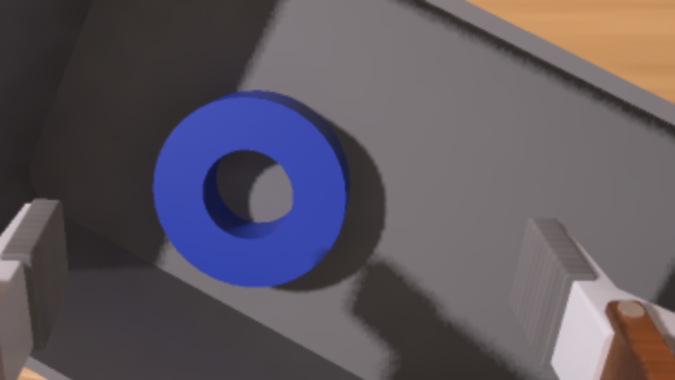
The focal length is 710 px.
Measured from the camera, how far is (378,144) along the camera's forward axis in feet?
0.831

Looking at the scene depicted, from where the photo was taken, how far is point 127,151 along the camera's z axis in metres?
0.263

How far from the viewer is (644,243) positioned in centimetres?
25.4

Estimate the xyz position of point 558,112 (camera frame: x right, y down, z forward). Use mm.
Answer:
(73, -26, 245)

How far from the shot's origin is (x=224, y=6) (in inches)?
9.65

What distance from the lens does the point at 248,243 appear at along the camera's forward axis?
0.247 meters

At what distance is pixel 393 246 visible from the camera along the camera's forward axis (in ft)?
0.862

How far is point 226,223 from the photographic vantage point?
0.254 metres

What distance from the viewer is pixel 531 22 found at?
241 mm

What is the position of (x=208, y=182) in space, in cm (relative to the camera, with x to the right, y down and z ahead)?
(-4.7, -0.3, 25.0)
